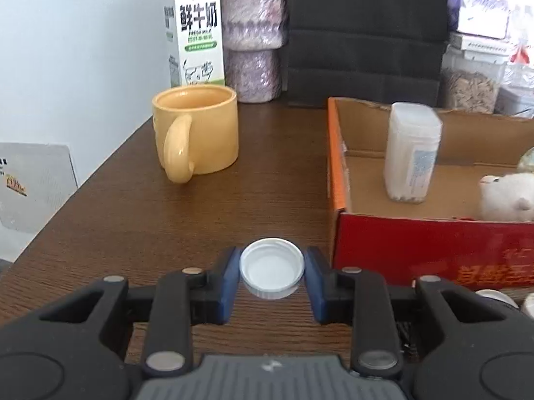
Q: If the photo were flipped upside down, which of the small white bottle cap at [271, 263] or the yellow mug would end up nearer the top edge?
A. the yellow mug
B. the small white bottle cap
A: B
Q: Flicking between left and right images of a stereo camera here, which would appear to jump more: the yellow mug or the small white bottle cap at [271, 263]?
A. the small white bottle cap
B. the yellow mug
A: A
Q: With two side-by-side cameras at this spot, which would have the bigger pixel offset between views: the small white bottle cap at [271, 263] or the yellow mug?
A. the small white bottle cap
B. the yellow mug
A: A
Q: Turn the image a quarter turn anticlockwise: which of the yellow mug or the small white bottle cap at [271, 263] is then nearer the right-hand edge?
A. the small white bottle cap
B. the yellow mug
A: A
